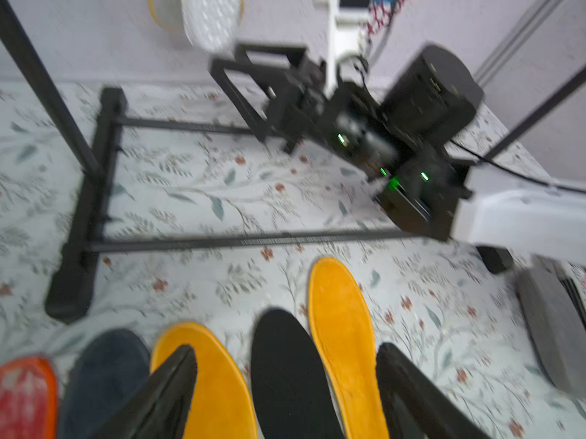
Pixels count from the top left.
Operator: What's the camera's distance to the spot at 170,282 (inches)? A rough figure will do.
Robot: 11 in
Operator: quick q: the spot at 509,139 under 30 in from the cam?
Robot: Yes
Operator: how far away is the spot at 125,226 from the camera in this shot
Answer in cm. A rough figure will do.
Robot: 29 cm
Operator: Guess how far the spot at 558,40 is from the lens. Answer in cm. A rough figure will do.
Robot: 59 cm
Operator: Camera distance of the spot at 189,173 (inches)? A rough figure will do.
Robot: 14 in
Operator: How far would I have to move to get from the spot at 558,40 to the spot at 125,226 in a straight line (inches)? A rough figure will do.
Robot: 39 in
